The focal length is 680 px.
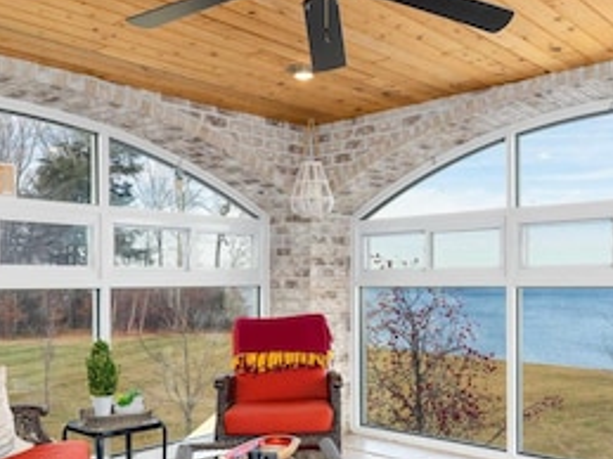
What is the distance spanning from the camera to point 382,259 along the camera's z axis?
5885 millimetres

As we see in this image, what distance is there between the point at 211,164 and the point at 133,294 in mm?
1206

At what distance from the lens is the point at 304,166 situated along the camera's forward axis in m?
5.19

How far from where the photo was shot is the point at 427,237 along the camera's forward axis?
5.56m

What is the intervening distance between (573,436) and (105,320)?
11.2ft

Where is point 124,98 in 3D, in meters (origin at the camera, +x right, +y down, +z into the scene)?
(-1.18, -0.85, 4.77)

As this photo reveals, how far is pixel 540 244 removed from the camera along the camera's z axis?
4849mm

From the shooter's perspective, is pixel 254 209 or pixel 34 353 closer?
pixel 34 353

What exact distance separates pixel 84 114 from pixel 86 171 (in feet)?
1.27

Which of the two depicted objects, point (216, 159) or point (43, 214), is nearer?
point (43, 214)

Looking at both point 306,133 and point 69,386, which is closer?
point 69,386

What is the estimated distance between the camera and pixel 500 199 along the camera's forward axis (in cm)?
514

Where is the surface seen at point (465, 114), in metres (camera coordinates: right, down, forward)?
(1.15, -0.81, 4.91)

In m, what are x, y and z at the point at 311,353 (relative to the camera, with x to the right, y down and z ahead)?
(0.05, 0.87, 4.70)

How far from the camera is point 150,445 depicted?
5007 mm

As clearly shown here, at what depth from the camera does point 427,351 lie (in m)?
5.55

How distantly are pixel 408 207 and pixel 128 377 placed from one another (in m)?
2.60

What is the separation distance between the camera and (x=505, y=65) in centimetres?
423

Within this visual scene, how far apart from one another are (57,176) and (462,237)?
2967 mm

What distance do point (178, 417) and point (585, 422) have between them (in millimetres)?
3072

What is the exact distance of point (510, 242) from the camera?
497 cm
